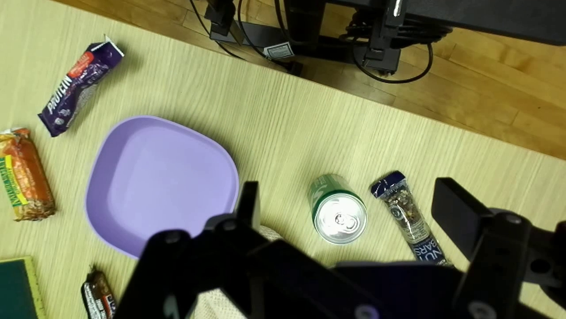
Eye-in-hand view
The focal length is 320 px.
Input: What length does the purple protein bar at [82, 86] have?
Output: 14.0cm
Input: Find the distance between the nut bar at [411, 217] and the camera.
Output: 40.8cm
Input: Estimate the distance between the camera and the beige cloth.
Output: 37.8cm
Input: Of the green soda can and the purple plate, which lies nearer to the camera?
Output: the green soda can
